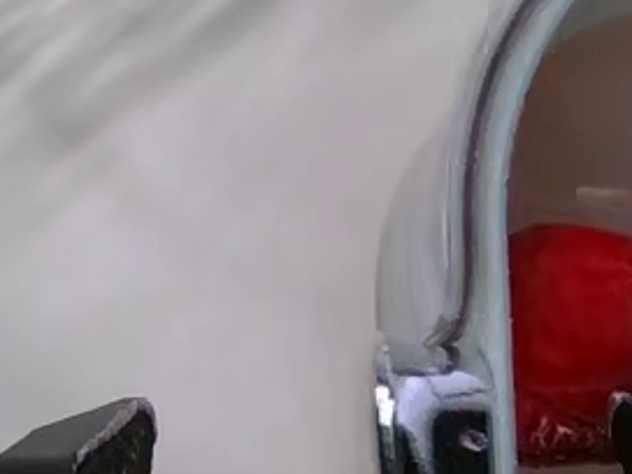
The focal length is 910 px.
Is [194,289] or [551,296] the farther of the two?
[194,289]

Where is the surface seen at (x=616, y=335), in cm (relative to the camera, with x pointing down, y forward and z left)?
(1.2, 11.3, -3.7)

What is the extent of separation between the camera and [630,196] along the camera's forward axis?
5.30 inches

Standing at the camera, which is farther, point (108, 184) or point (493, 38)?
point (108, 184)

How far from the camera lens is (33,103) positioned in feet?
0.529

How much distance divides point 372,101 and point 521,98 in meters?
0.080

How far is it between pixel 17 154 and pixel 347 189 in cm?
5.7

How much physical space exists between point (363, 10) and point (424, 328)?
0.091m

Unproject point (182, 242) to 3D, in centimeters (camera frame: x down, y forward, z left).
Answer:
(0.1, 15.9, 2.3)

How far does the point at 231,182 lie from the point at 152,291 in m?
0.023

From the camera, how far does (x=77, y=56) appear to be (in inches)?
6.42

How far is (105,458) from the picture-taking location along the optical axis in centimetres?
8.3

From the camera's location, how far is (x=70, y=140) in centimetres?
16.0

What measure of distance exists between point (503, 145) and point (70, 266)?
0.307ft

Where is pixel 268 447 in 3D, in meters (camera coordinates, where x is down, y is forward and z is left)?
(0.036, 0.153, 0.008)

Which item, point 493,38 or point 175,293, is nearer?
point 493,38

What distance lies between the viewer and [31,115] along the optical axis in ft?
0.528

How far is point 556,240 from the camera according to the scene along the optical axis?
114 millimetres

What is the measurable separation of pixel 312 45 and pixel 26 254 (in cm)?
6.2

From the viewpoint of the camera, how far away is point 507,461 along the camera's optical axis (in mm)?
81

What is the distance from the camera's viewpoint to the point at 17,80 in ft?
0.530
